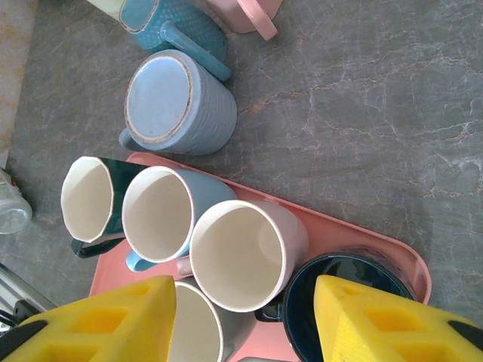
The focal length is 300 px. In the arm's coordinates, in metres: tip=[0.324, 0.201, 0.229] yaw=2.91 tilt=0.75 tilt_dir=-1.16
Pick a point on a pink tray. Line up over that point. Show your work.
Pink tray: at (330, 234)
Where the gripper would land: (333, 249)
Gap right in the image ≈ -0.020 m
Gap up in the image ≈ 0.006 m
Image right, in the arm's axes = (cos(yaw), sin(yaw)) = (cos(2.91), sin(2.91)) = (-0.973, 0.230)
Image up, in the arm's axes = (-sin(yaw), cos(yaw)) = (-0.230, -0.973)
Move = gap right * image right + gap up * image up = -0.020 * (-0.973, 0.230) + 0.006 * (-0.230, -0.973) = (0.018, -0.010) m
Target = tip + move = (0.324, 0.201) + (0.018, -0.010) = (0.342, 0.191) m
Length of the move = sqrt(0.018^2 + (-0.010)^2) = 0.021 m
Lined up before the move (within 0.02 m)? 0.021 >= 0.02, so no
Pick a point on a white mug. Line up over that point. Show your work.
White mug: at (249, 245)
Where the gripper would land: (333, 249)
Gap right in the image ≈ -0.088 m
Gap up in the image ≈ -0.004 m
Image right, in the arm's axes = (cos(yaw), sin(yaw)) = (cos(2.91), sin(2.91)) = (-0.973, 0.230)
Image up, in the arm's axes = (-sin(yaw), cos(yaw)) = (-0.230, -0.973)
Move = gap right * image right + gap up * image up = -0.088 * (-0.973, 0.230) + (-0.004) * (-0.230, -0.973) = (0.087, -0.016) m
Target = tip + move = (0.324, 0.201) + (0.087, -0.016) = (0.411, 0.185) m
Length of the move = sqrt(0.087^2 + (-0.016)^2) = 0.088 m
Lined up before the move (within 0.02 m)? 0.088 >= 0.02, so no
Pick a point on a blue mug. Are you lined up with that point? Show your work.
Blue mug: at (160, 24)
Where the gripper would land: (333, 249)
Gap right in the image ≈ -0.154 m
Gap up in the image ≈ 0.208 m
Image right, in the arm's axes = (cos(yaw), sin(yaw)) = (cos(2.91), sin(2.91)) = (-0.973, 0.230)
Image up, in the arm's axes = (-sin(yaw), cos(yaw)) = (-0.230, -0.973)
Move = gap right * image right + gap up * image up = -0.154 * (-0.973, 0.230) + 0.208 * (-0.230, -0.973) = (0.102, -0.238) m
Target = tip + move = (0.324, 0.201) + (0.102, -0.238) = (0.426, -0.037) m
Length of the move = sqrt(0.102^2 + (-0.238)^2) = 0.259 m
Lined up (within 0.02 m)? 0.259 >= 0.02, so no
